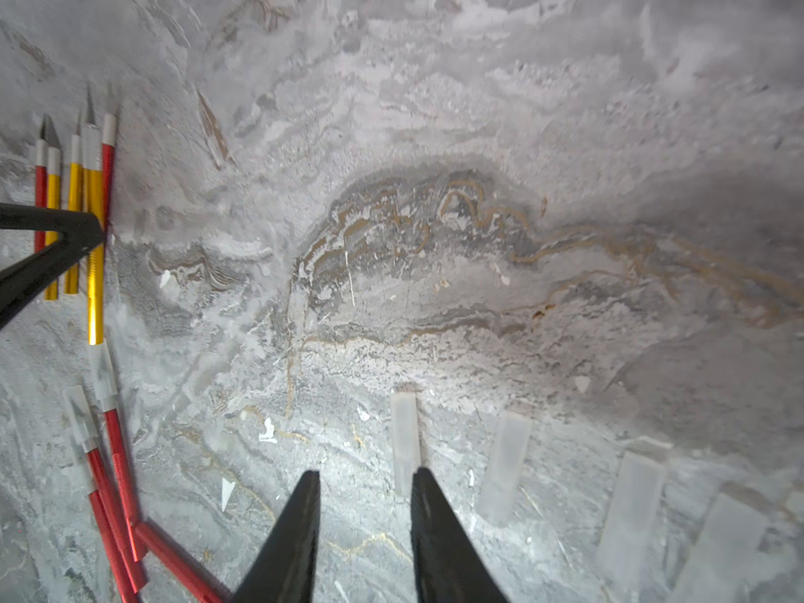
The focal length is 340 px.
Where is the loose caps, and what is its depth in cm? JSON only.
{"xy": [404, 444], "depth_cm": 15.2}
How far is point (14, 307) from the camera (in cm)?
14.7
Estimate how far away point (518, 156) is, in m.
0.14
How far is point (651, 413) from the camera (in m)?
0.12
